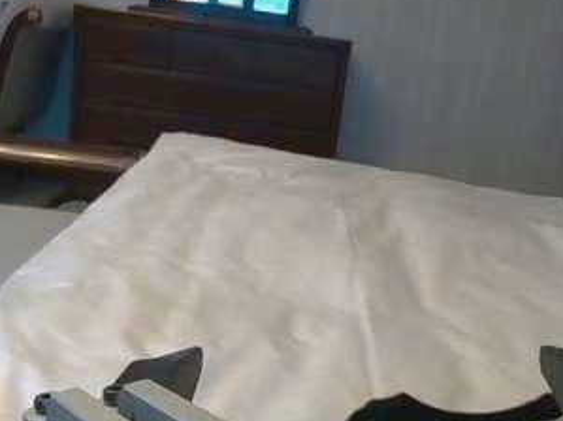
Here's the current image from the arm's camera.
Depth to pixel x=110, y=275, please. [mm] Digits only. 877
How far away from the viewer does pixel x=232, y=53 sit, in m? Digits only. 3.091
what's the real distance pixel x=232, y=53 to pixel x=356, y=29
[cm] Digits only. 75.1
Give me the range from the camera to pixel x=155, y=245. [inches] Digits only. 39.6
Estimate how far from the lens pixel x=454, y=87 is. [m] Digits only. 3.613
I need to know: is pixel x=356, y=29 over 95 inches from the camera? yep
